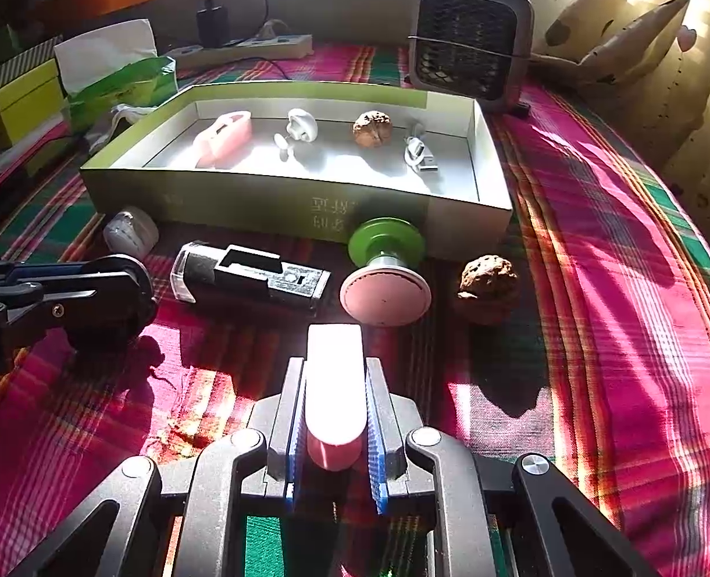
**Is it the case that pixel (326, 244) lies farther from the camera than pixel (391, 11)?**
no

**How far is pixel (113, 7) from me, looking through this camera? Answer in centimetres. No need to be exact. Number only.**
37

**Pick the farther one: pixel (466, 339) or pixel (531, 158).**
pixel (531, 158)

**Between pixel (466, 339) and pixel (326, 244), what's the distance? Answer in centimetres. No need to be exact. Number only.**
8

**distance camera pixel (252, 487)
Answer in centimetres. No need to be exact. Number only.**
7

**So how far is pixel (391, 11) from pixel (531, 158)? Answer in centimetres. No need to be exact. Number only.**
45

